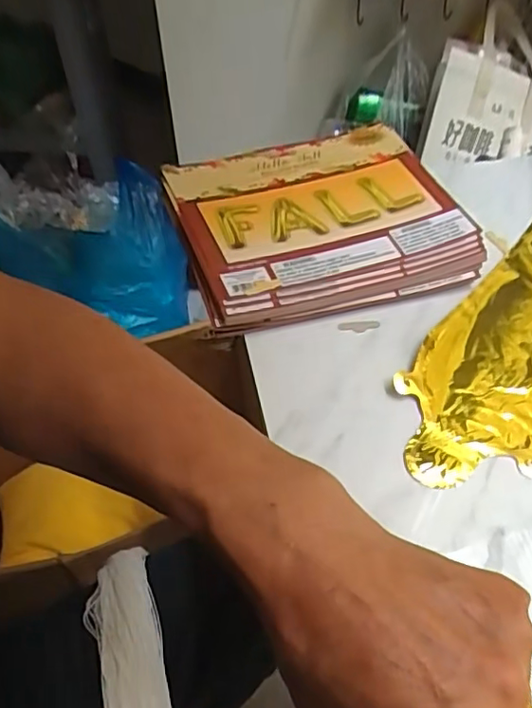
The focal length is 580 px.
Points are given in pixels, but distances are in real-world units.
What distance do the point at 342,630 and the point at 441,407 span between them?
0.661 feet

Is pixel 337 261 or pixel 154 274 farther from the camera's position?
pixel 154 274

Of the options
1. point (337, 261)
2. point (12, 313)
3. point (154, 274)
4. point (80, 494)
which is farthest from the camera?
point (154, 274)

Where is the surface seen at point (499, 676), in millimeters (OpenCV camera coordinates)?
(76, 104, 166)

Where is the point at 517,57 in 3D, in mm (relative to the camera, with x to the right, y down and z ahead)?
(367, -412, 951)

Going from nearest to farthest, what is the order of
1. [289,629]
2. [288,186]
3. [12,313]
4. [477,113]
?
1. [289,629]
2. [12,313]
3. [288,186]
4. [477,113]

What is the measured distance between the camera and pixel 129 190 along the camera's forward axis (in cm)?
101.1

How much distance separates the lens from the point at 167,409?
261mm

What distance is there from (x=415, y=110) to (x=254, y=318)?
70.8cm

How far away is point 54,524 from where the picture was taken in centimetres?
69.5

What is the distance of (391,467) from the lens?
328 mm

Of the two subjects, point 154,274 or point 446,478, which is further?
point 154,274

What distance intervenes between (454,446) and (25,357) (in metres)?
0.236

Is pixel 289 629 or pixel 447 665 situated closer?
pixel 447 665

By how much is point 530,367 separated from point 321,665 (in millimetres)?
267

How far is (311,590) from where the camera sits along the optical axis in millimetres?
192

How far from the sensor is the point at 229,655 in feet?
1.417

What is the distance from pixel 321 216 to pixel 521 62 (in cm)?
67.2

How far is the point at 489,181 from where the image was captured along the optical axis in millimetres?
523

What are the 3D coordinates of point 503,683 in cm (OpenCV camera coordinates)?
(7.7, 10.6, 16.6)

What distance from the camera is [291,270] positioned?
1.384ft

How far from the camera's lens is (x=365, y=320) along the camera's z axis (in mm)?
411

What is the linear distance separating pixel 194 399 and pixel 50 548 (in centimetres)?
51.7
